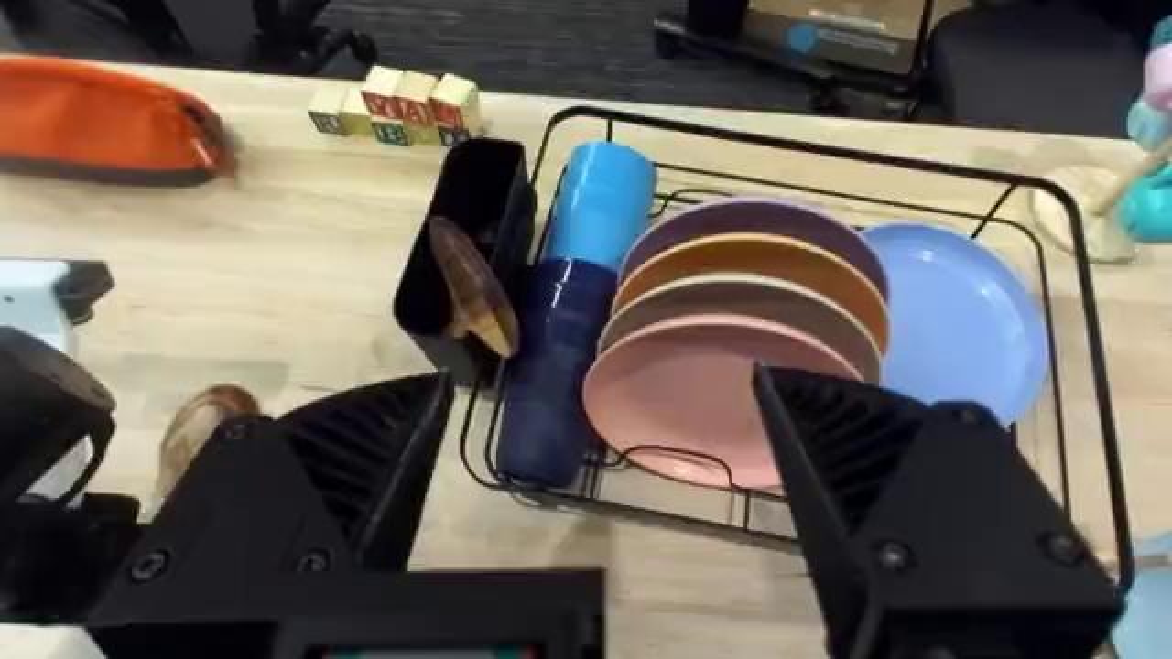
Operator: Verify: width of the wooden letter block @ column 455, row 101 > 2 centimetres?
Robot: Yes
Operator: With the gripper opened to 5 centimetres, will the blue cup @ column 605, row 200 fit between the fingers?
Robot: No
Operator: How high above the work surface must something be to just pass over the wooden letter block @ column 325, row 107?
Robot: It reaches 2.9 centimetres.
